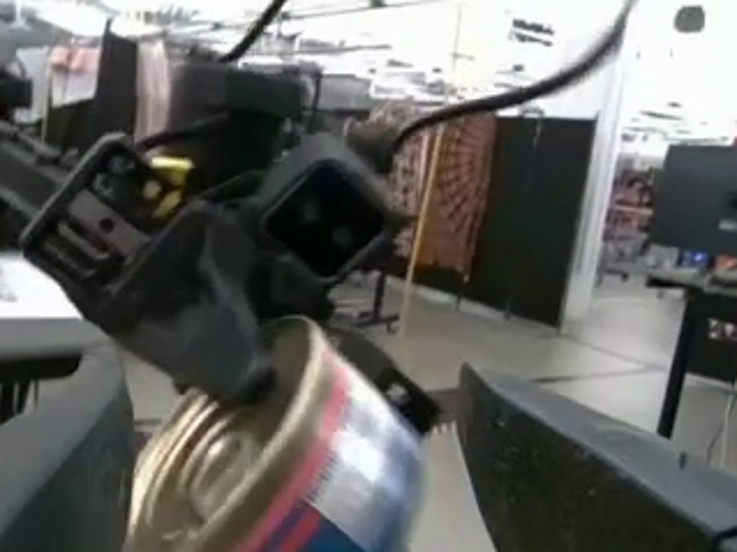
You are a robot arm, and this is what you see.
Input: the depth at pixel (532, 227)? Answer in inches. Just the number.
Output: 251.4
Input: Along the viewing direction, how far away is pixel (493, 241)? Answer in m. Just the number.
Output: 6.640
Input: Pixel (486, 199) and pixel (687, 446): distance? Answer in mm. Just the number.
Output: 3317
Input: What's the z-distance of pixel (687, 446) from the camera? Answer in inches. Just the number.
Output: 146.8
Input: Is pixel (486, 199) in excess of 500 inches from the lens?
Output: No.
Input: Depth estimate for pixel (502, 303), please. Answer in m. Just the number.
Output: 6.631
